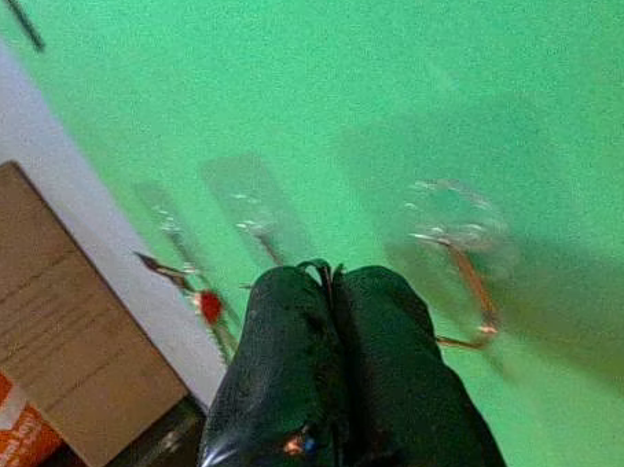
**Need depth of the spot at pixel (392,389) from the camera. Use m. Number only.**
0.068

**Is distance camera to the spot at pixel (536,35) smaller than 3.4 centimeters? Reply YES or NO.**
NO

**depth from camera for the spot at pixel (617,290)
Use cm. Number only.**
9.7

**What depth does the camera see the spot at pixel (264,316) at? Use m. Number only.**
0.081

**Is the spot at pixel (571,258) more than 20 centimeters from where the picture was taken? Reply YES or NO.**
NO

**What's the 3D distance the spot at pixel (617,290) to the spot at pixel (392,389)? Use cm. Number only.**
5.2

